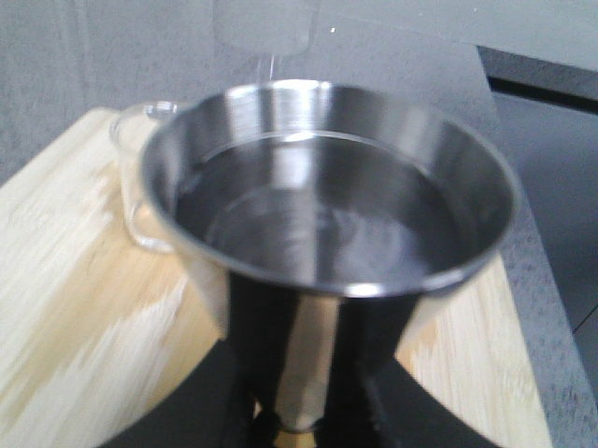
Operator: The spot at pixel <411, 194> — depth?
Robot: 10.5 centimeters
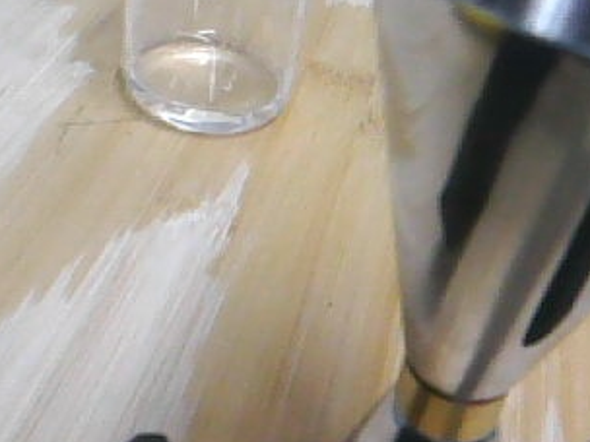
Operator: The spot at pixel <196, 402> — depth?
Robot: 18.4 centimeters
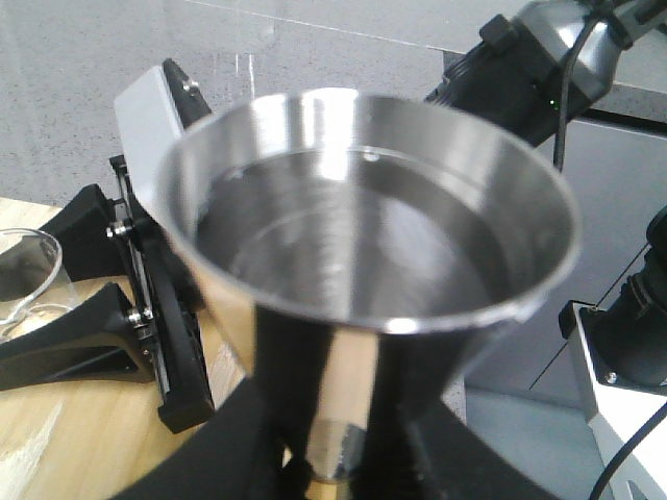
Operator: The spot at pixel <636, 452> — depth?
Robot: 35.7 centimeters
